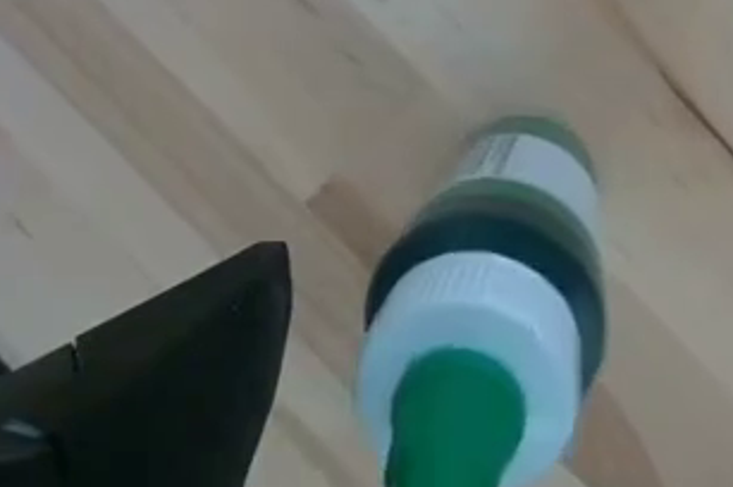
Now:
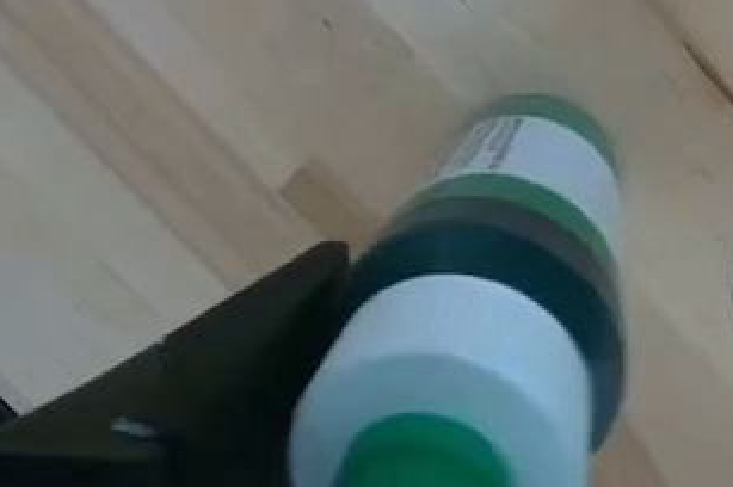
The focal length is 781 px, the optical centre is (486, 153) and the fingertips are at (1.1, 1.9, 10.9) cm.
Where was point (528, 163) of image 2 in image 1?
[523, 171]
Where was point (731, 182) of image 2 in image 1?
[701, 188]
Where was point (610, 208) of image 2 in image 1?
[592, 210]
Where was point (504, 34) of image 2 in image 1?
[504, 65]
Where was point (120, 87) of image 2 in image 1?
[165, 114]
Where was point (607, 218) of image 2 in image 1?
[590, 217]
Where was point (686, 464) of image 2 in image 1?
[666, 437]
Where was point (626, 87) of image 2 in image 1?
[608, 108]
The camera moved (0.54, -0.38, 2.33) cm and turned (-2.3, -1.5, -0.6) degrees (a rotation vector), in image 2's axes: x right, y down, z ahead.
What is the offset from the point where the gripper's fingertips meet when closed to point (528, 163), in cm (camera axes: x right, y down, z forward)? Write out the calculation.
Match in image 1: (523, 171)
Lens distortion: small
Without the rotation = (523, 171) rotated by (2.3, 1.5, 0.6) degrees = (543, 140)
Parallax in y = 140 - 163 = -23 px
Pixels from centre = 140 - 153 = -13 px
Depth = (focal length · move down - pixels from centre · move ahead) / parallax = (781 · (-0.38) - (-13) · 2.33) / (-23) = (-296.78 - (-30.29)) / (-23) = -266.49 / (-23) = 11.6 cm
Right of the camera = (x - centre x) · depth / focal length = (528 - 486) · 11.6 / 781 = 0.6 cm
Down from the camera = (y - centre y) · depth / focal length = (163 - 153) · 11.6 / 781 = 0.1 cm
Offset = (right, down, depth) - fingertips = (0.6, 0.1, 11.6) - (1.1, 1.9, 10.9) = (-0.5, -1.8, 0.7) cm
Between the fingers? maybe
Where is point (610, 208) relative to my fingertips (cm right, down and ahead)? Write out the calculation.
Match in image 1: (592, 210)
Lens distortion: small
Without the rotation = (592, 210) rotated by (2.3, 1.5, 0.6) degrees = (612, 180)
Parallax in y = 180 - 208 = -28 px
Pixels from centre = 180 - 153 = 27 px
Depth = (focal length · move down - pixels from centre · move ahead) / parallax = (781 · (-0.38) - 27 · 2.33) / (-28) = (-296.78 - 62.91) / (-28) = -359.69 / (-28) = 12.8 cm
Right of the camera = (x - centre x) · depth / focal length = (610 - 486) · 12.8 / 781 = 2.0 cm
Down from the camera = (y - centre y) · depth / focal length = (208 - 153) · 12.8 / 781 = 0.9 cm
Offset = (right, down, depth) - fingertips = (2.0, 0.9, 12.8) - (1.1, 1.9, 10.9) = (0.9, -1.0, 1.9) cm
Between the fingers? no
